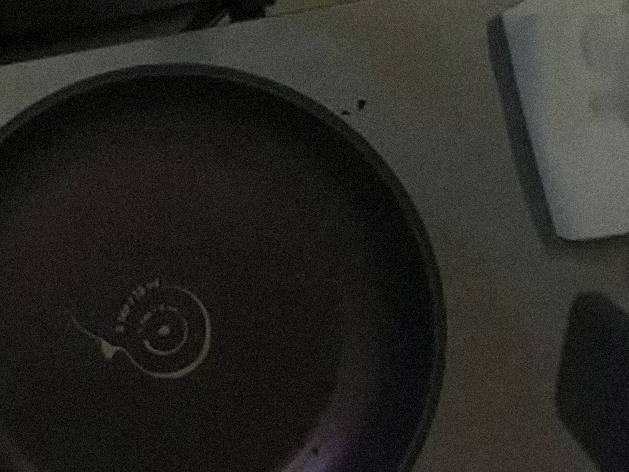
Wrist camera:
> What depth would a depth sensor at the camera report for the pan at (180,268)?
654 millimetres
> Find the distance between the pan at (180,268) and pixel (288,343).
83 millimetres
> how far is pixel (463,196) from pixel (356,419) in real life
157 millimetres
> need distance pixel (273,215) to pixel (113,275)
107 millimetres
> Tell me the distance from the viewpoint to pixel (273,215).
667 millimetres
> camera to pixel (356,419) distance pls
682 millimetres
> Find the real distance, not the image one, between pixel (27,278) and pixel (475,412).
298 millimetres
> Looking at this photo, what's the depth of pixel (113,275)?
643 millimetres
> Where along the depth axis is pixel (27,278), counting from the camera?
629 millimetres
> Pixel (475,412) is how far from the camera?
712 millimetres
